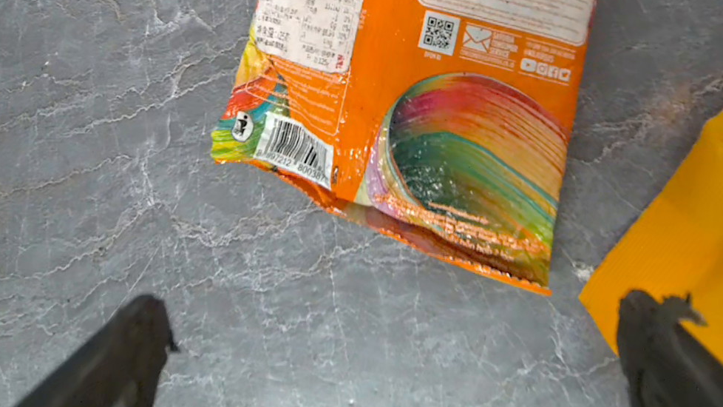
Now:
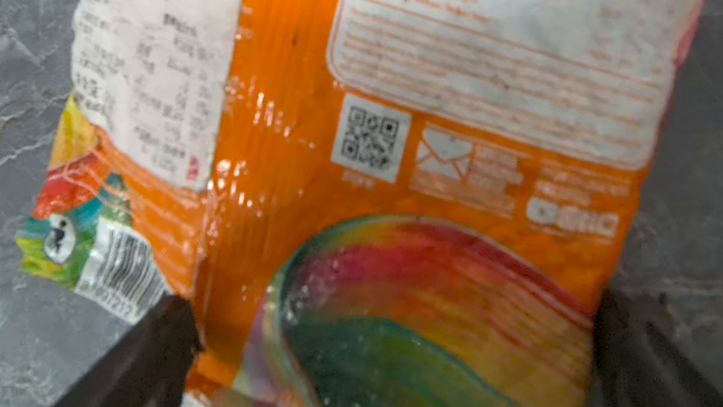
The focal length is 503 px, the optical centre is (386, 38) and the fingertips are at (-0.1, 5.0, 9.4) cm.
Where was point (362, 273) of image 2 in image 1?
[434, 106]
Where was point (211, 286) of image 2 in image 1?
[347, 129]
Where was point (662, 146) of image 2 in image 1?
[591, 40]
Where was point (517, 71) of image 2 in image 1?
out of view
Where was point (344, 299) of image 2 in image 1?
[424, 122]
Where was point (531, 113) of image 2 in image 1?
[520, 15]
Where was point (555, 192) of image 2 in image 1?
[534, 54]
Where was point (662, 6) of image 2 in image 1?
out of view
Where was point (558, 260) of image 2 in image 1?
[539, 91]
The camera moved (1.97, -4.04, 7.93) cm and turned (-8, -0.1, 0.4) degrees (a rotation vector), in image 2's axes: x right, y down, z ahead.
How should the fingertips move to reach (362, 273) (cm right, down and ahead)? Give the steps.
Match in image 1: (434, 106)
Lens distortion: small
With the camera's turn undone = (434, 106) rotated by (8, 0.1, -0.4) degrees = (435, 35)
Parallax in y = 35 - 273 = -238 px
Pixels from centre = 35 - 38 = -3 px
Depth = (focal length · move down - pixels from centre · move ahead) / parallax = (503 · (-4.04) - (-3) · 7.93) / (-238) = (-2032.12 - (-23.79)) / (-238) = -2008.33 / (-238) = 8.4 cm
Right of the camera ≈ -0.4 cm
Down from the camera ≈ 3.7 cm
Offset = (right, down, depth) - fingertips = (-0.4, 3.7, 8.4) - (-0.1, 5.0, 9.4) = (-0.3, -1.3, -1.0) cm
Between the fingers? maybe
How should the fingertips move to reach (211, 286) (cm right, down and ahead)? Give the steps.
Match in image 1: (347, 129)
Lens distortion: small
With the camera's turn undone = (347, 129) rotated by (8, 0.1, -0.4) degrees = (349, 58)
Parallax in y = 58 - 286 = -228 px
Pixels from centre = 58 - 38 = 20 px
Depth = (focal length · move down - pixels from centre · move ahead) / parallax = (503 · (-4.04) - 20 · 7.93) / (-228) = (-2032.12 - 158.6) / (-228) = -2190.72 / (-228) = 9.6 cm
Right of the camera ≈ -3.4 cm
Down from the camera ≈ 4.4 cm
Offset = (right, down, depth) - fingertips = (-3.4, 4.4, 9.6) - (-0.1, 5.0, 9.4) = (-3.3, -0.6, 0.2) cm
Between the fingers? maybe
